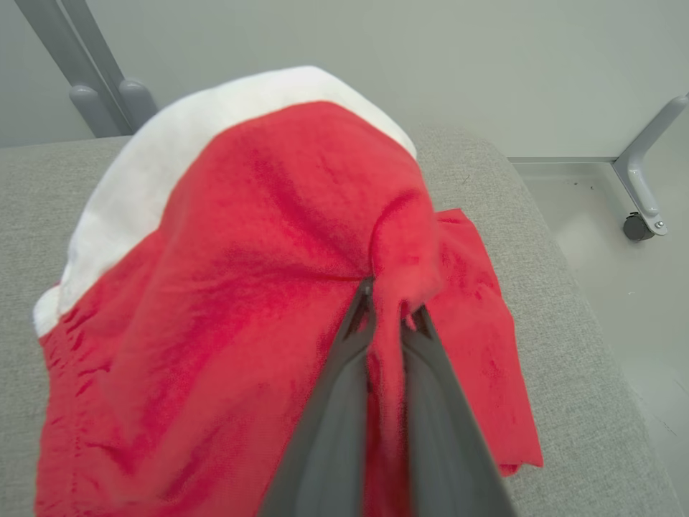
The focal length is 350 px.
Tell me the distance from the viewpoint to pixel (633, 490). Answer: It's about 20.9 cm away.
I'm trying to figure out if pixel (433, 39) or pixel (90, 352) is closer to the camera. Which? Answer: Pixel (90, 352), by the look of it.
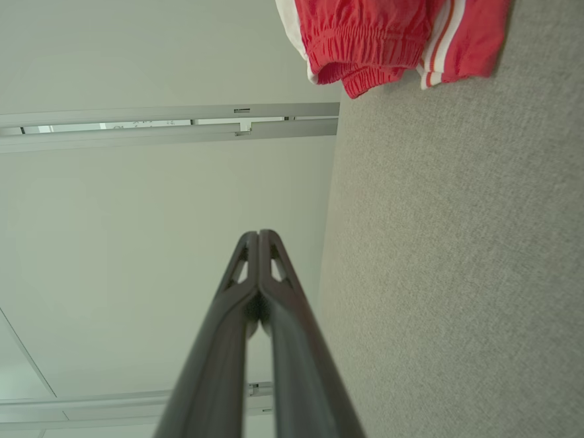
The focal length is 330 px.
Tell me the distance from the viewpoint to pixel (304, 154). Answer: It's about 77.5 cm away.
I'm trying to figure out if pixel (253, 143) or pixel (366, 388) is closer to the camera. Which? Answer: Pixel (366, 388), by the look of it.
